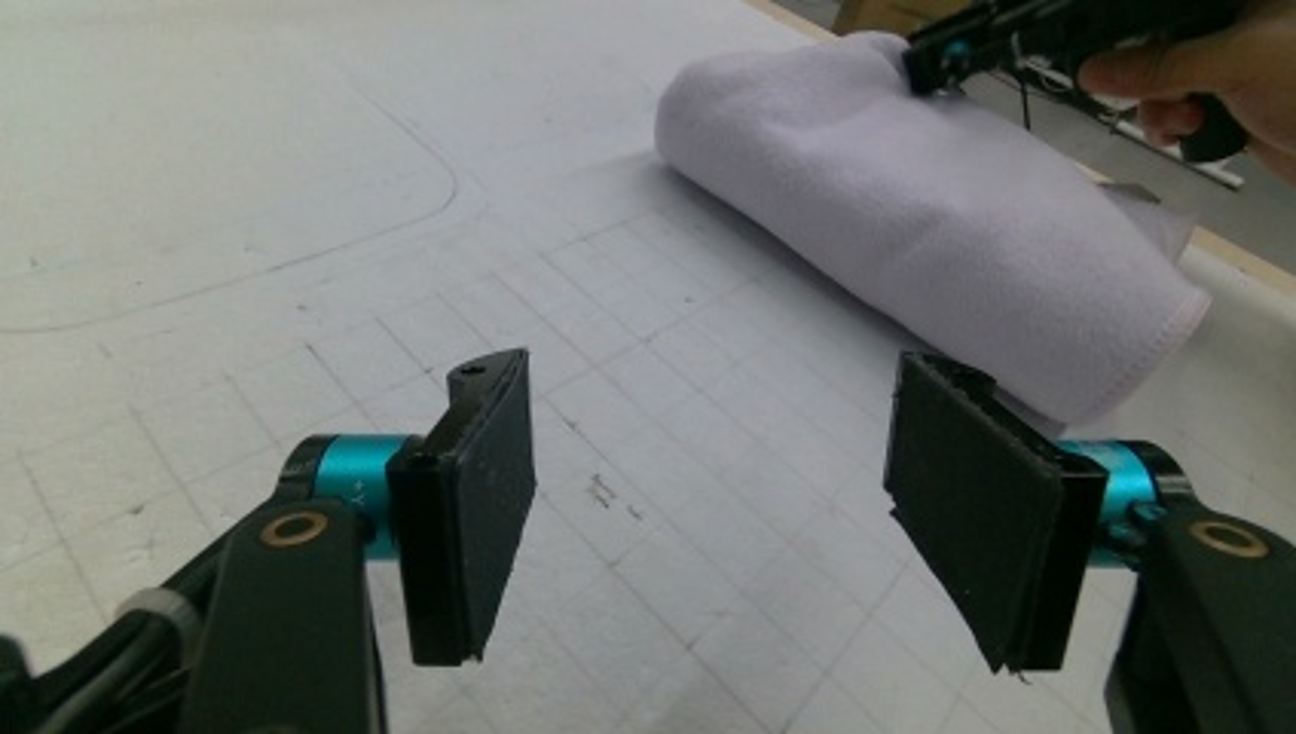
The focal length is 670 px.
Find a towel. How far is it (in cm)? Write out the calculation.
Location: (946, 215)
Edges: (707, 59), (1168, 353)
Size in the image = sqrt((1168 - 707)**2 + (353 - 59)**2) = 547 px
True size ~ 17.7 cm
Depth = focal length * true size / size in the image = 670 * 17.7 / 547 = 21.7 cm
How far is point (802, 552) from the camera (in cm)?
16.4
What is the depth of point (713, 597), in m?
0.149
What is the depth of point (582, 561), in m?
0.148
